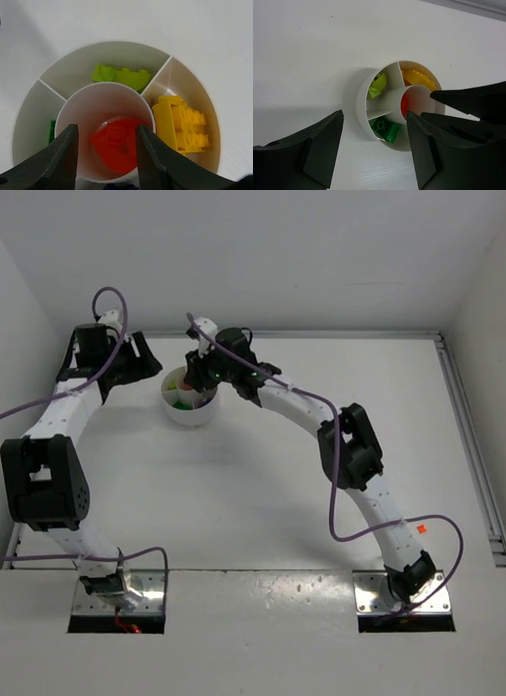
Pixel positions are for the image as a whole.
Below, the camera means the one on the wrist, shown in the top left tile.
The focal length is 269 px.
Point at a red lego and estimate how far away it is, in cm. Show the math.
Pixel: (117, 144)
Endpoints: (110, 169), (119, 118)
Size in pixels = sqrt((119 - 110)^2 + (169 - 118)^2) = 52 px
Real size: about 3.6 cm
Depth = focal length * real size / size in pixels = 269 * 3.6 / 52 = 18.6 cm
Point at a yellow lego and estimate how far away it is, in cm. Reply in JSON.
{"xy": [181, 124], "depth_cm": 16.4}
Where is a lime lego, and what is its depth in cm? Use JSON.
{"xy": [121, 74], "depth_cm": 23.6}
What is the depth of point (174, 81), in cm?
21.0
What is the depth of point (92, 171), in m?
0.172
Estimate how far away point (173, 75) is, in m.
0.206
